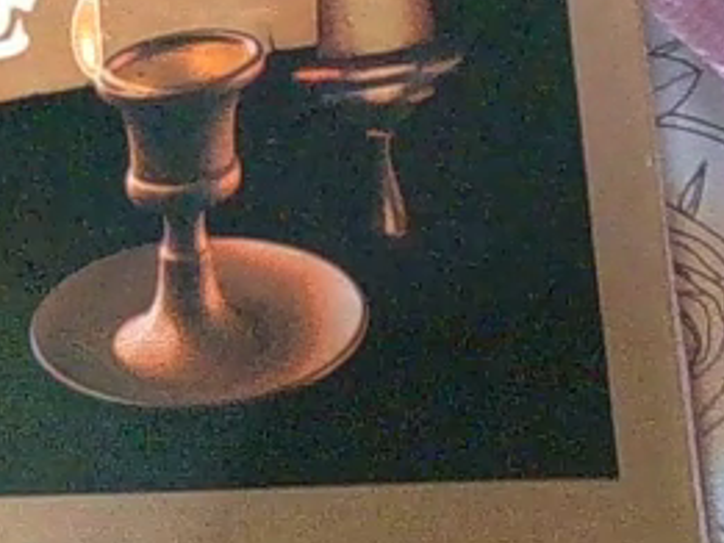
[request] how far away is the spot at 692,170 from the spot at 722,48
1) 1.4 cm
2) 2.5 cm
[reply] 1)
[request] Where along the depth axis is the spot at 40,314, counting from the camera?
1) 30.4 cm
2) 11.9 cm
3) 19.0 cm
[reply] 2)
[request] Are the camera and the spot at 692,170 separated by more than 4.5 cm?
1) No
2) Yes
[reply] 2)
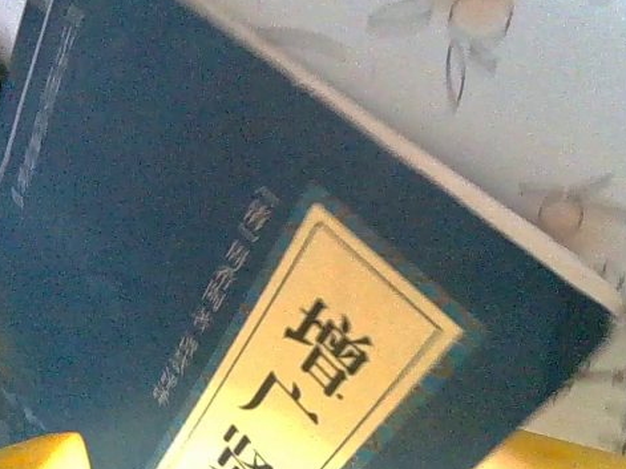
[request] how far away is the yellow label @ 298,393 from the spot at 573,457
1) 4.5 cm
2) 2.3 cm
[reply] 1)
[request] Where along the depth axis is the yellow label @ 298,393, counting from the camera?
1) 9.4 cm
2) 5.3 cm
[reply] 1)
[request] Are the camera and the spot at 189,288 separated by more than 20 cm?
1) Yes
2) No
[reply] 2)
